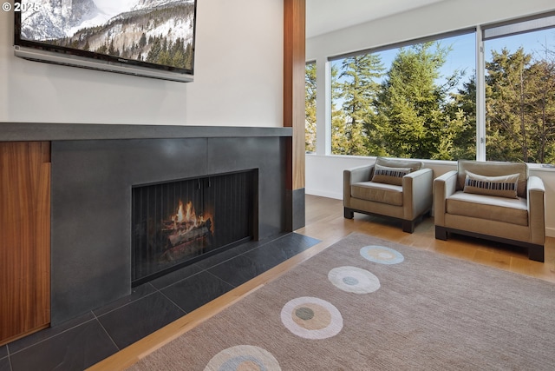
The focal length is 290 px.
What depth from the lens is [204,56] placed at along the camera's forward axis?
2.42 meters

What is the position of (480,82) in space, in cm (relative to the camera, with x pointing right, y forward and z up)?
(262, 376, 132)

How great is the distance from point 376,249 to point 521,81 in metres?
2.80

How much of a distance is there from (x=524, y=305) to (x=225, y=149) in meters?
2.47

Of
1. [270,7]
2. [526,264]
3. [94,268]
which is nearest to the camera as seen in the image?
[94,268]

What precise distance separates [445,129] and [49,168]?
451 cm

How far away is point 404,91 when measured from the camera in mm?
4520

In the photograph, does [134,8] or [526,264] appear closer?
[134,8]

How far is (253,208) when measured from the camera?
120 inches

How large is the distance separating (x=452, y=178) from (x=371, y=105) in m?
2.05

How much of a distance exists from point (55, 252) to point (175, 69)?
142 centimetres

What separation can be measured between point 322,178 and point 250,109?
288 cm

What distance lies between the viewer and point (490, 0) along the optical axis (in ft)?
11.8

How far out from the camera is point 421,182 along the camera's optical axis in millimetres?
3600

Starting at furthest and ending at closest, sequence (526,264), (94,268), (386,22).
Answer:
1. (386,22)
2. (526,264)
3. (94,268)

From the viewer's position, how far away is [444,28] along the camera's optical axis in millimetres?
3959

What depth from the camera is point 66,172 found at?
1.70 m

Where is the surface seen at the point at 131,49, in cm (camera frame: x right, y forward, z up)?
(-95, 189, 88)

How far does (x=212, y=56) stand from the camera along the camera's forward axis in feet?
8.18

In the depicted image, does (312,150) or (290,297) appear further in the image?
(312,150)

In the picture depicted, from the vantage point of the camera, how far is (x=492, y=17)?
357 cm

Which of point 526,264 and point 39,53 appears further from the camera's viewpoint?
point 526,264

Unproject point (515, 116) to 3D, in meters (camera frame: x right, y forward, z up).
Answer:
(2.92, 3.58, 0.84)
